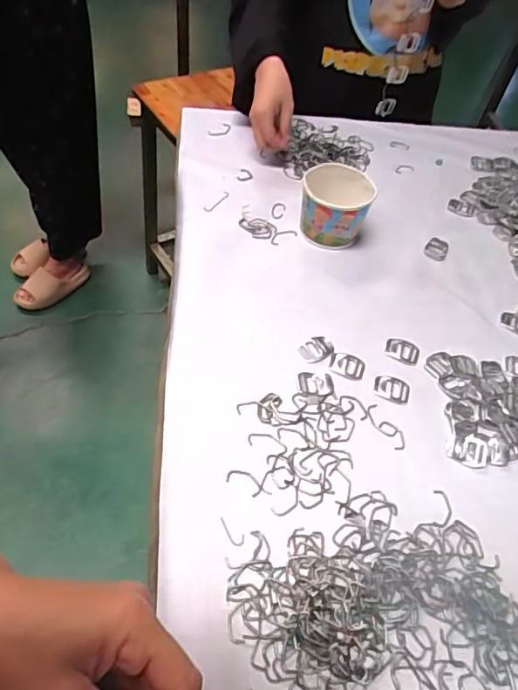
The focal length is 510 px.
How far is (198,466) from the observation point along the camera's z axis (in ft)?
1.547

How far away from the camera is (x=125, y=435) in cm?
127.3

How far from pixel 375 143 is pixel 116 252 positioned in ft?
3.482

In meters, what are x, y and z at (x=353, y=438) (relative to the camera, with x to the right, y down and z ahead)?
(0.096, 0.095, 0.511)

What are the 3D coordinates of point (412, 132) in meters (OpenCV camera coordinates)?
(0.276, -0.383, 0.913)

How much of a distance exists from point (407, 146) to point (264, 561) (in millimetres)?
738

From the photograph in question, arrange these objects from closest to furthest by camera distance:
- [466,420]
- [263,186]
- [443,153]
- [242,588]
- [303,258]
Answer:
[242,588], [466,420], [303,258], [263,186], [443,153]

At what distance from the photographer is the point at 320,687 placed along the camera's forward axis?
0.377 meters

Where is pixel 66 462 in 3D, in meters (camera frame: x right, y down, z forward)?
(-0.482, 0.294, 1.266)

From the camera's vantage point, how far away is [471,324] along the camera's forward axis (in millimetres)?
622

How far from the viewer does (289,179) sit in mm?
780

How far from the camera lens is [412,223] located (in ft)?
2.478

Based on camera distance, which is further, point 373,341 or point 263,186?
point 263,186

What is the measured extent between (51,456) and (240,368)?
0.929 metres

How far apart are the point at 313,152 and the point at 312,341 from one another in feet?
1.252

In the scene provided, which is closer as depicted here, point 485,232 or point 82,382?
point 485,232

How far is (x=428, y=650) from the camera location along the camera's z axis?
1.315 feet

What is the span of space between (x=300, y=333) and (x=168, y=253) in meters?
1.085

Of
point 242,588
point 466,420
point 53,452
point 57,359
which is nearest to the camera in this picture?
point 242,588

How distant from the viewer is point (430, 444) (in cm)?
51.6

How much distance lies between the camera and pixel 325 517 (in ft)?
1.496

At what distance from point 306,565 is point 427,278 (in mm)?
411

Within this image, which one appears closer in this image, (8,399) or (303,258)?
(303,258)
